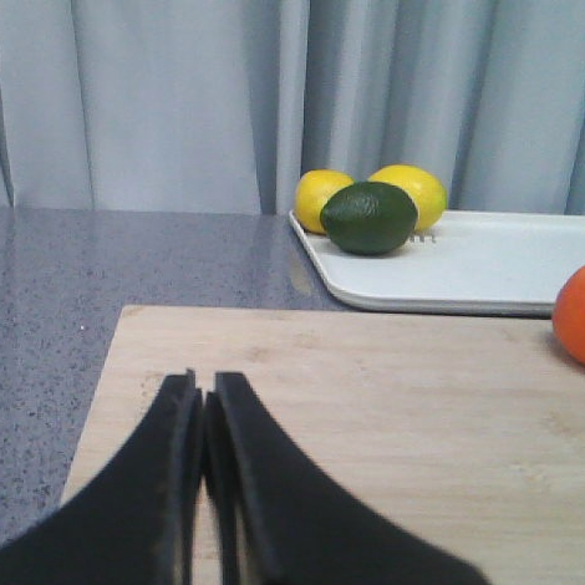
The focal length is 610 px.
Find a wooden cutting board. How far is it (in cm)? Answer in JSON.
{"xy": [458, 423], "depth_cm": 27.6}
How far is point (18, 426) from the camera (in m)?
0.289
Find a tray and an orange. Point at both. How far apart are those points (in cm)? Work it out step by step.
Tray: pixel (481, 262), depth ≈ 55.1 cm
Orange: pixel (578, 308), depth ≈ 32.6 cm
Difference across the image ≈ 5.8 cm
Depth difference = 55.1 - 32.6 = 22.5 cm
Straight-line distance = √(difference across the image² + depth difference²) = √(5.8² + 22.5²) = 23.2 cm
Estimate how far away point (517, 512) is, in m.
0.222
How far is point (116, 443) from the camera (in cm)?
25.1
